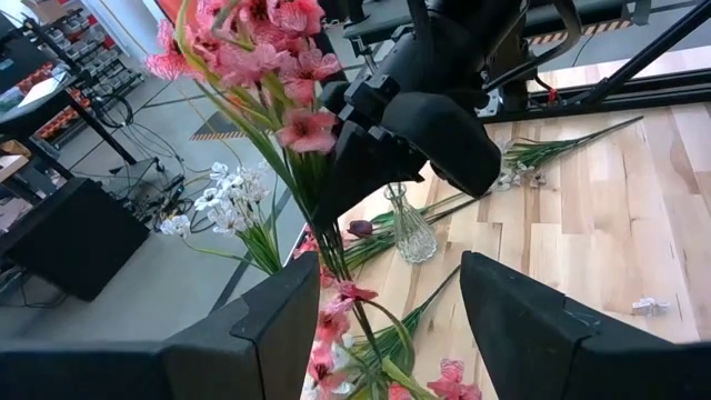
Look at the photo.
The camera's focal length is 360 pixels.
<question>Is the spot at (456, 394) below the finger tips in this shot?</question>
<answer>yes</answer>
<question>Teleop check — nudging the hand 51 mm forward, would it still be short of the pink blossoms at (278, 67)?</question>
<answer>yes</answer>
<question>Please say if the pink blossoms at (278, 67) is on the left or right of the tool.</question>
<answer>left</answer>
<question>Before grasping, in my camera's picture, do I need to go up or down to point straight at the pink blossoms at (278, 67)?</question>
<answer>up</answer>
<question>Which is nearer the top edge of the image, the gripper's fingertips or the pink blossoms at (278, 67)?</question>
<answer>the pink blossoms at (278, 67)</answer>
